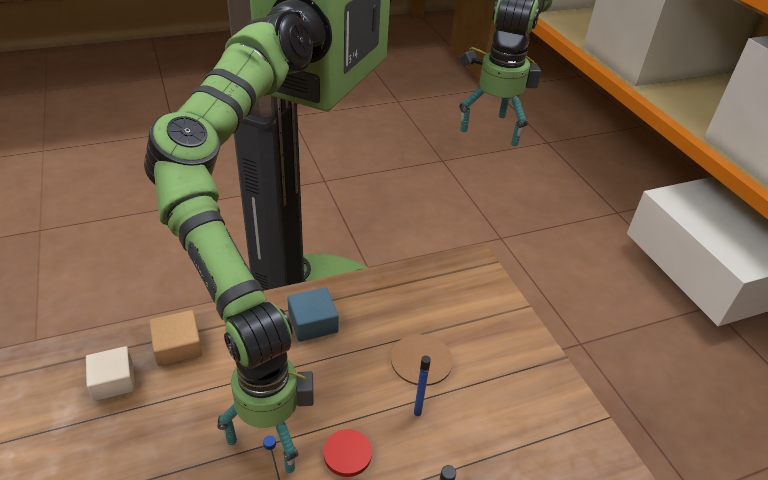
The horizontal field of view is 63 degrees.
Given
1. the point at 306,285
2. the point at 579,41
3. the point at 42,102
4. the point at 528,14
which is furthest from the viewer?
the point at 42,102

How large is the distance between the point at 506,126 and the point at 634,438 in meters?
1.704

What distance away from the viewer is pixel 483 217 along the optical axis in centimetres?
255.7

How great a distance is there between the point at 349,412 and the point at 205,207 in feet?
1.246

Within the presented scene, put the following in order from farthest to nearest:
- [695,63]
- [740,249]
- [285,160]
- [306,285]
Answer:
[695,63], [740,249], [285,160], [306,285]

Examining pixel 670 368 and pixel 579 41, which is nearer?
pixel 670 368

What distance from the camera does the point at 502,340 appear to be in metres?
1.066

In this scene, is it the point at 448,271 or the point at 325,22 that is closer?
the point at 325,22

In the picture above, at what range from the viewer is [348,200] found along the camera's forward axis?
2.592m

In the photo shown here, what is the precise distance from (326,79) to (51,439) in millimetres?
726

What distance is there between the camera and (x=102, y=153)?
108.05 inches

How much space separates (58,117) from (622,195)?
8.456ft

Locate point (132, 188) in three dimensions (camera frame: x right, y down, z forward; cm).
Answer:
(-102.4, -21.0, 257.3)

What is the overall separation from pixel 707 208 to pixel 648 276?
1.065 ft

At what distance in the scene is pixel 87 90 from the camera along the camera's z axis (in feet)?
10.297

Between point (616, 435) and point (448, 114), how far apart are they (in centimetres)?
239.7

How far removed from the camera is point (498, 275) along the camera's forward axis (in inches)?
46.61

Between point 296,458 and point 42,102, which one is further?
point 42,102

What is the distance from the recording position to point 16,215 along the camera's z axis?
241.1cm

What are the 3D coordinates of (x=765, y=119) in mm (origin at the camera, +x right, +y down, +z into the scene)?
(1182, -373, 1959)

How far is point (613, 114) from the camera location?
10.652 ft

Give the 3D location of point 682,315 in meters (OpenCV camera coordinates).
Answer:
(1.043, 0.264, 2.209)

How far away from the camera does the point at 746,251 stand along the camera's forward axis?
2.021m
